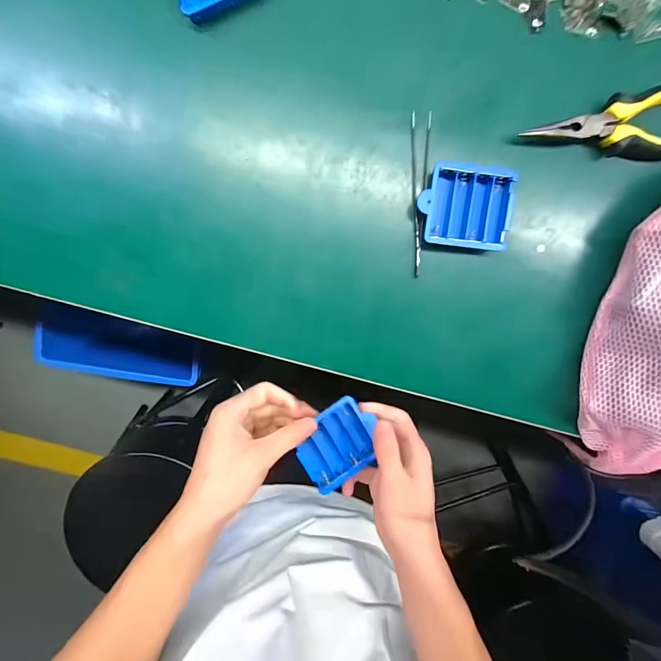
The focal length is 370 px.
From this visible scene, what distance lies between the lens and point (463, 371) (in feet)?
1.15

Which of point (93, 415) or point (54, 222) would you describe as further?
point (93, 415)

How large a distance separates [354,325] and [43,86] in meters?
0.33

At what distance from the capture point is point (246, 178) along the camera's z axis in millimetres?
317

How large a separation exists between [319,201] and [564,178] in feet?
0.69

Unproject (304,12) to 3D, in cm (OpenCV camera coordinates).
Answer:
(-2.1, -25.1, 29.3)

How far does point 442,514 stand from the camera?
116.3cm

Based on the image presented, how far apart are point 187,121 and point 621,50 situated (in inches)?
14.07

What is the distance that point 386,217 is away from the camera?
1.064 feet

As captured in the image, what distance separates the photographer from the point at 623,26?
29.3cm

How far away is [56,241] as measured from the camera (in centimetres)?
33.9

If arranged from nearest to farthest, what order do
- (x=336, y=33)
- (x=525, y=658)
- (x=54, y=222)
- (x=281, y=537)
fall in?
1. (x=336, y=33)
2. (x=54, y=222)
3. (x=281, y=537)
4. (x=525, y=658)

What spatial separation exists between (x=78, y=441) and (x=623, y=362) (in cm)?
235.1

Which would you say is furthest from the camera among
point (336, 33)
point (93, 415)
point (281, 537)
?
point (93, 415)

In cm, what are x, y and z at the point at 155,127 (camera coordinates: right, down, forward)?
(-15.0, -17.3, 31.6)

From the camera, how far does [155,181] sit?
0.32m

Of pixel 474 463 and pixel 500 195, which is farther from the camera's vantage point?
pixel 474 463

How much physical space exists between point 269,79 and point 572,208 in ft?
0.93

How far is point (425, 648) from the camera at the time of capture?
0.29 meters

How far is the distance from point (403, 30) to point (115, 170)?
0.871ft

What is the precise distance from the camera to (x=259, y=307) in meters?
0.34

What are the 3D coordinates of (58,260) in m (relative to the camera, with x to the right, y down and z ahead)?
(-0.251, -0.065, 0.342)
